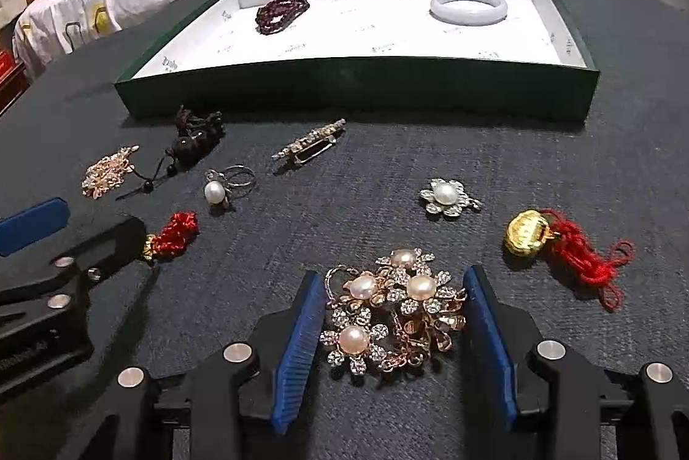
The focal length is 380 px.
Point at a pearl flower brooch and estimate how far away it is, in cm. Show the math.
Location: (445, 197)
Endpoints: (419, 195), (480, 202)
Size in pixels = √((480 − 419)² + (202 − 195)²) = 61 px
Physical size ≈ 2.6 cm
Depth = focal length × physical size / size in pixels = 380 × 2.6 / 61 = 16.2 cm
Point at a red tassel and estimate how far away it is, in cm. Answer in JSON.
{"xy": [568, 241], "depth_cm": 12.7}
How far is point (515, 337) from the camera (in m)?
0.08
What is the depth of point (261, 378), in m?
0.07
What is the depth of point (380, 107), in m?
0.21
